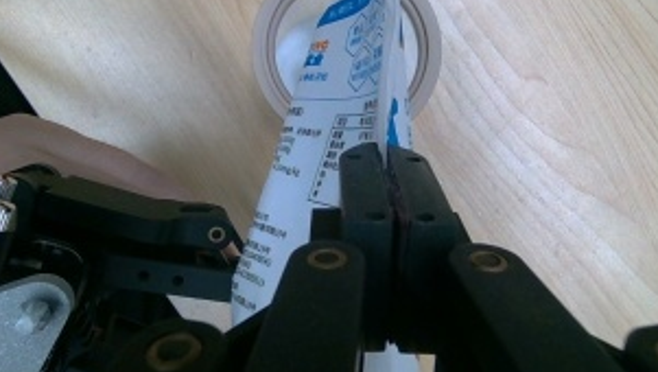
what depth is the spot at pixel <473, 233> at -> About 29.6 cm
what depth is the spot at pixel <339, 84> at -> About 16.0 cm
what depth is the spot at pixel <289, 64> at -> About 19.8 cm
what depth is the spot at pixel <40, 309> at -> About 10.1 cm
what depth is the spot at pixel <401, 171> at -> About 10.3 cm
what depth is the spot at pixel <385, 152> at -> About 12.8 cm
